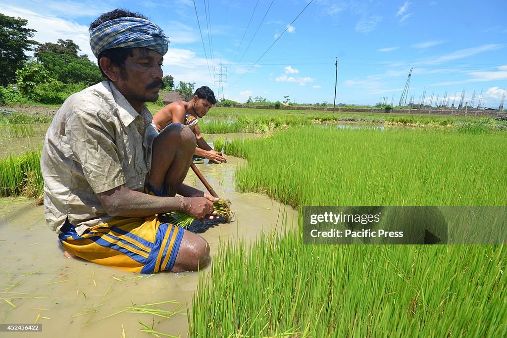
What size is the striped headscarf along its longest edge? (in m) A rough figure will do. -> 0.21 m
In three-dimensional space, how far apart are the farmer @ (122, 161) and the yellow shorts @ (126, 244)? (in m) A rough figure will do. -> 0.23 m
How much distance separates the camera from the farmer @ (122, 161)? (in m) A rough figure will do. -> 0.87 m
